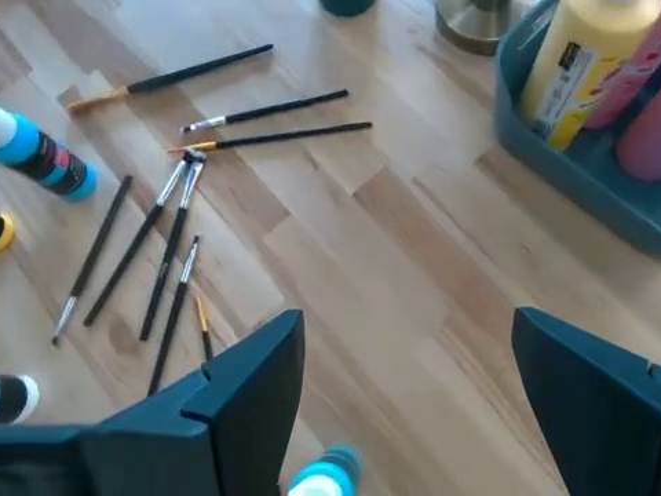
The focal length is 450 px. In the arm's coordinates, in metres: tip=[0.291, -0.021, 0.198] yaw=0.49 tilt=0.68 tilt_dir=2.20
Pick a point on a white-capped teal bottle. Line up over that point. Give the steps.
White-capped teal bottle: pixel (6, 137)
Going straight down, the gripper lands at: (424, 367)
Gap right in the image: about -0.261 m
Gap up in the image: about 0.138 m
Image right, in the arm's axes = (cos(yaw), sin(yaw)) = (cos(0.49), sin(0.49)) = (0.882, 0.471)
Image up, in the arm's axes = (-sin(yaw), cos(yaw)) = (-0.471, 0.882)
Move = gap right * image right + gap up * image up = -0.261 * (0.882, 0.471) + 0.138 * (-0.471, 0.882) = (-0.295, -0.001) m
New position = tip + move = (0.291, -0.021) + (-0.295, -0.001) = (-0.004, -0.022) m
Distance to move = sqrt((-0.295)^2 + (-0.001)^2) = 0.295 m
Lined up before the move (within 0.02 m)? 0.295 >= 0.02, so no
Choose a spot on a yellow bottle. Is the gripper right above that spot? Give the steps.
Yellow bottle: pixel (596, 32)
Going straight down, the gripper lands at: (424, 367)
Gap right in the image: about 0.095 m
Gap up in the image: about 0.160 m
Image right, in the arm's axes = (cos(yaw), sin(yaw)) = (cos(0.49), sin(0.49)) = (0.882, 0.471)
Image up, in the arm's axes = (-sin(yaw), cos(yaw)) = (-0.471, 0.882)
Move = gap right * image right + gap up * image up = 0.095 * (0.882, 0.471) + 0.160 * (-0.471, 0.882) = (0.008, 0.186) m
New position = tip + move = (0.291, -0.021) + (0.008, 0.186) = (0.299, 0.165) m
Distance to move = sqrt(0.008^2 + 0.186^2) = 0.186 m
Lined up (within 0.02 m)? 0.186 >= 0.02, so no
